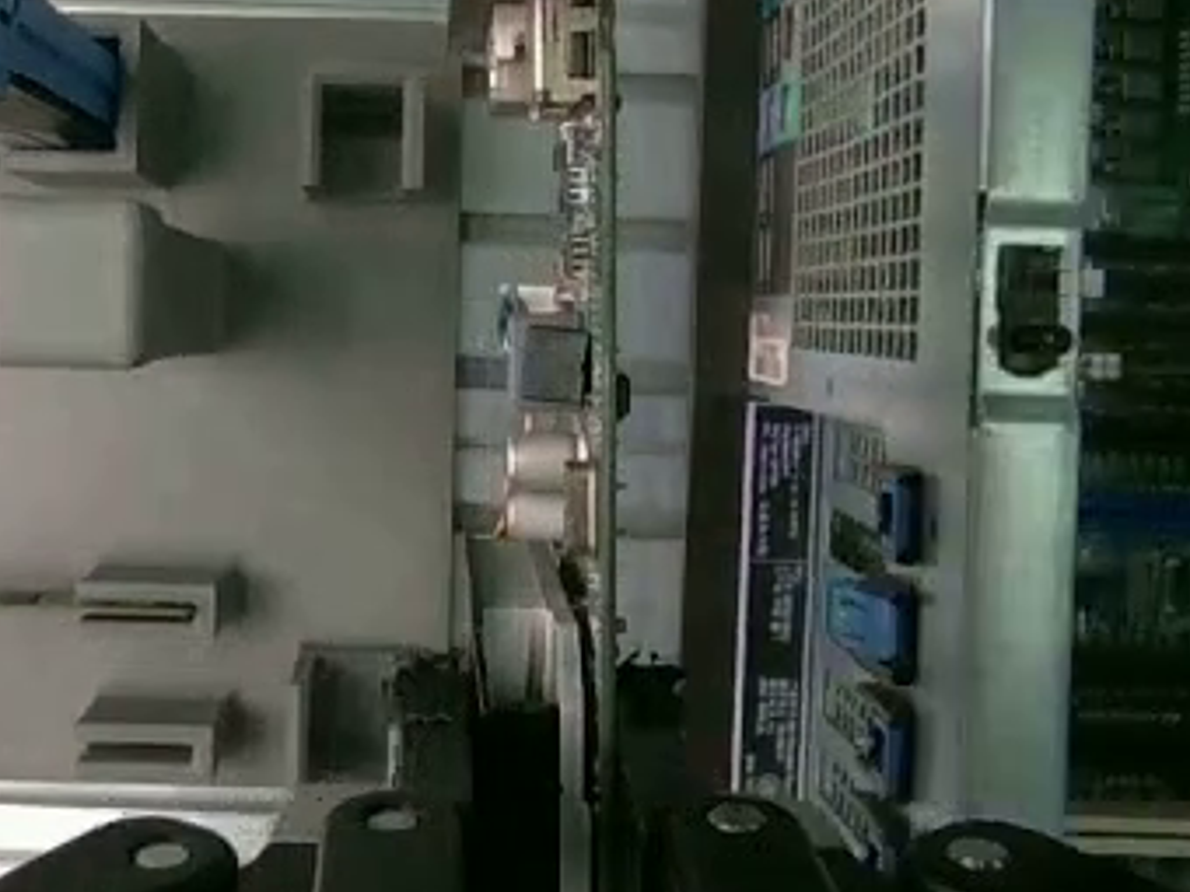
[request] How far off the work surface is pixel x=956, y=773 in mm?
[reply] 163 millimeters.
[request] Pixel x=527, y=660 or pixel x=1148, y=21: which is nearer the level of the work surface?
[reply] Pixel x=1148, y=21.
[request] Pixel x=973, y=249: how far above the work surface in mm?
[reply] 165 millimeters.
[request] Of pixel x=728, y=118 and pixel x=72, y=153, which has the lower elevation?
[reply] Pixel x=728, y=118.
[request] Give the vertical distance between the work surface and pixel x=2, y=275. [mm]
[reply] 146 millimeters.
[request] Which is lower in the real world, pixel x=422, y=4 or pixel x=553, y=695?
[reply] Pixel x=422, y=4.
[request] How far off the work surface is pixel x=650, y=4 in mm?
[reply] 0 millimeters.
